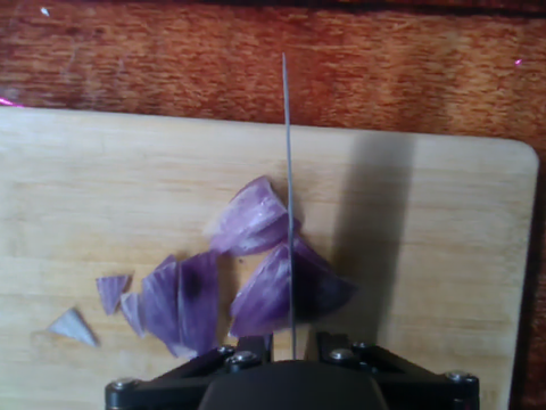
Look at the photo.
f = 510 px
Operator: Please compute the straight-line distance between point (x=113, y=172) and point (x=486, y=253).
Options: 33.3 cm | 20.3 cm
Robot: 20.3 cm
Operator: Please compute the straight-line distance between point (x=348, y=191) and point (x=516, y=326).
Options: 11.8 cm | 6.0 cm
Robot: 11.8 cm
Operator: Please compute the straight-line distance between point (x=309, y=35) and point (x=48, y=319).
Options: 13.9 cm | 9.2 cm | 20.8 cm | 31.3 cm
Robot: 20.8 cm
